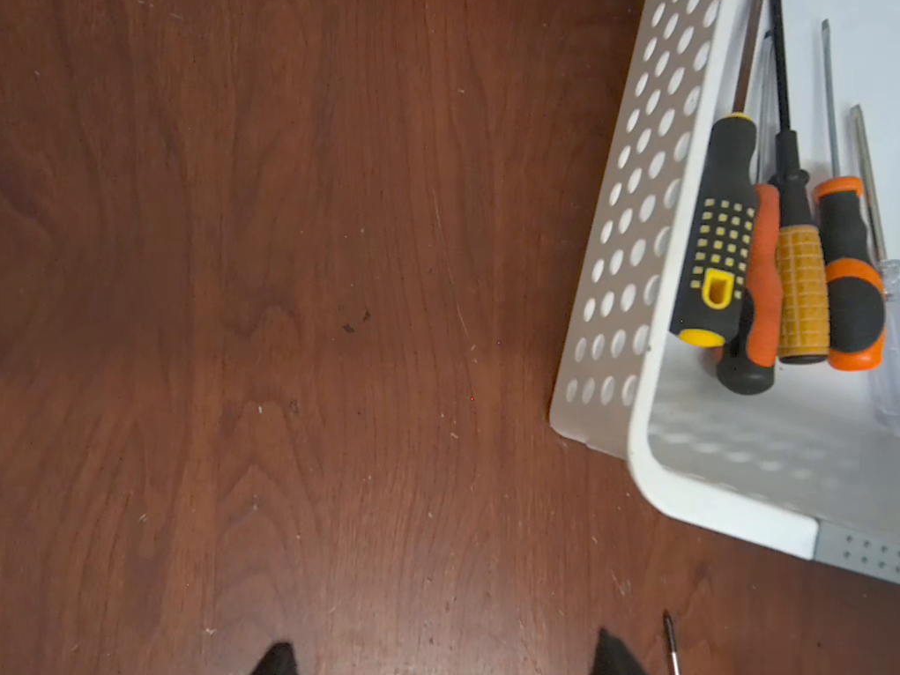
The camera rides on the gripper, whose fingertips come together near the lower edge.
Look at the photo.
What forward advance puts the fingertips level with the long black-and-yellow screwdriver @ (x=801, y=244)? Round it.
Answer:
approx. 18 centimeters
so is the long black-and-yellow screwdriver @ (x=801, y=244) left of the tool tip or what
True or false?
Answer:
false
